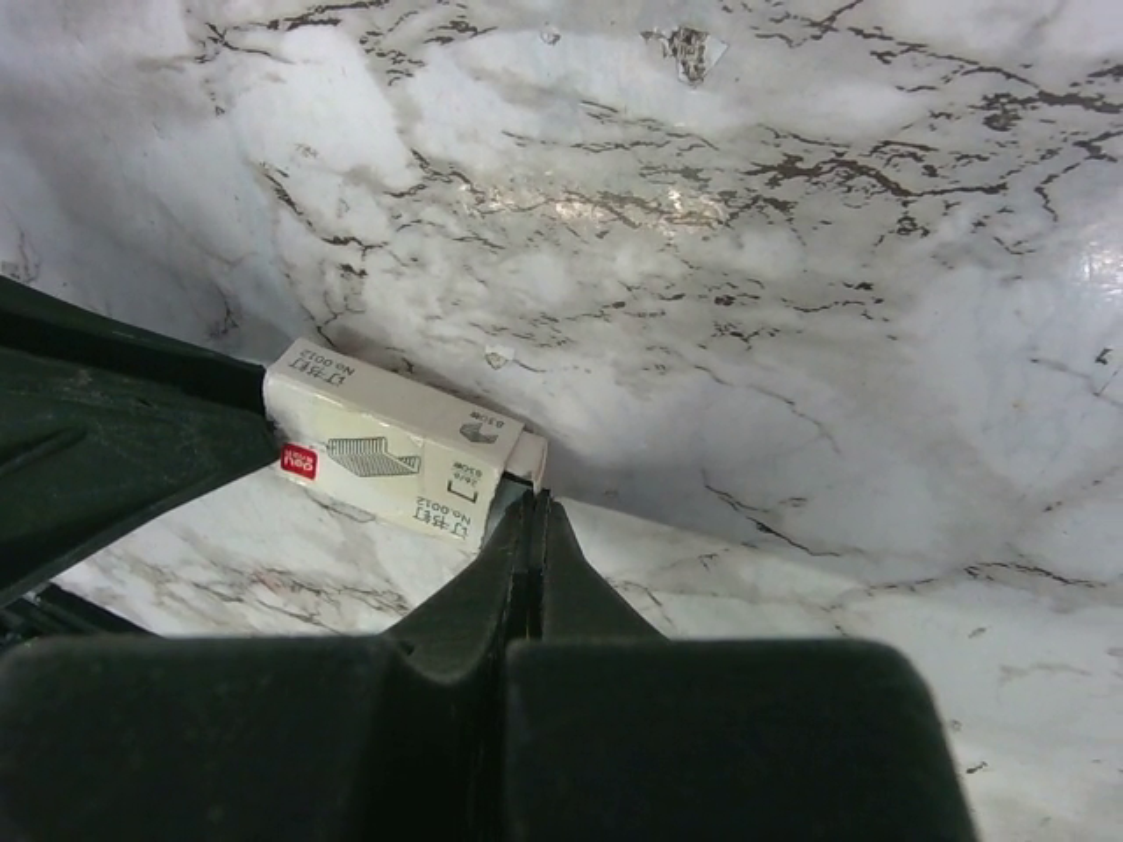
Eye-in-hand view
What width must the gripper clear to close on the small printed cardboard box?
3.2 centimetres

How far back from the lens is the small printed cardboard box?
14.6 centimetres

